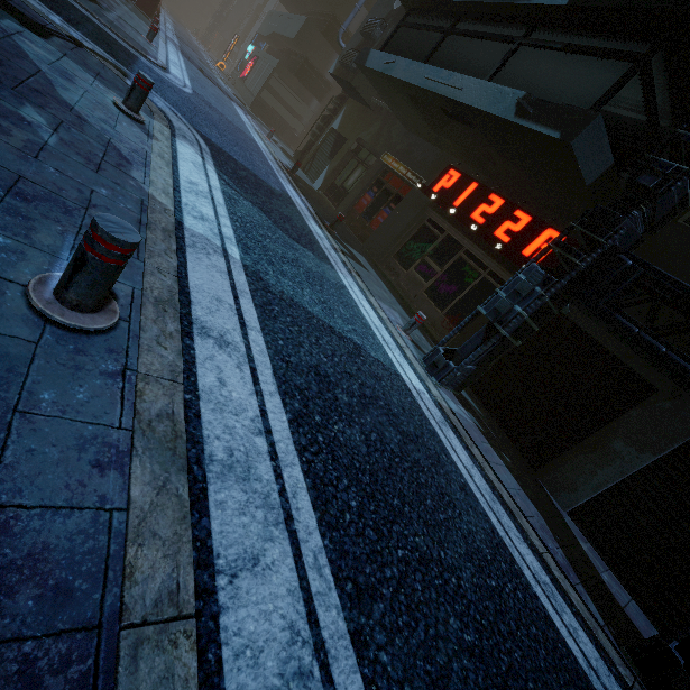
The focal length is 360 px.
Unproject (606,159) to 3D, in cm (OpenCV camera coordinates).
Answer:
(419, -297, 580)

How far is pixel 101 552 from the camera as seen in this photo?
1375 mm

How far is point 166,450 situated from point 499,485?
4742mm

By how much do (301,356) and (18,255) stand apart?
2286 millimetres

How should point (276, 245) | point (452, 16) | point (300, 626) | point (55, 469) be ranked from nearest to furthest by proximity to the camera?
point (55, 469) < point (300, 626) < point (276, 245) < point (452, 16)

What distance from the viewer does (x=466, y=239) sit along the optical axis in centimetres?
1004

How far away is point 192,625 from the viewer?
1398 millimetres

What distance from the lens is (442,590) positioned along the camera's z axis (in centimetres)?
264

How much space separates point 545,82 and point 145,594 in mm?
8769

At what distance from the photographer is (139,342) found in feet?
7.40

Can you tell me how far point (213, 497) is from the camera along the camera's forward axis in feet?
6.26

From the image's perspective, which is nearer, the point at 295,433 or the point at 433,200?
the point at 295,433

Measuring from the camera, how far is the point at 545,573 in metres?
4.21

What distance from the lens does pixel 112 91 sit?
564cm

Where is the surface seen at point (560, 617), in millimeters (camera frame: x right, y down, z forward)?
(2143, 2715, 3630)

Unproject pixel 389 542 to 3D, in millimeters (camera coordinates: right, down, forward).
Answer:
(323, 1427, 2612)

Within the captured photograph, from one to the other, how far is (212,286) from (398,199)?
10.7 m

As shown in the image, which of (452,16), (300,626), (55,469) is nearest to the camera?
(55,469)

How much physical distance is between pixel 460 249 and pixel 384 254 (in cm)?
268

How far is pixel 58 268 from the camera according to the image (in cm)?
223

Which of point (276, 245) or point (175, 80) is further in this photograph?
point (175, 80)

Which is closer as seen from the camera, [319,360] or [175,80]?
[319,360]

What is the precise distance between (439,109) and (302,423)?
35.7ft
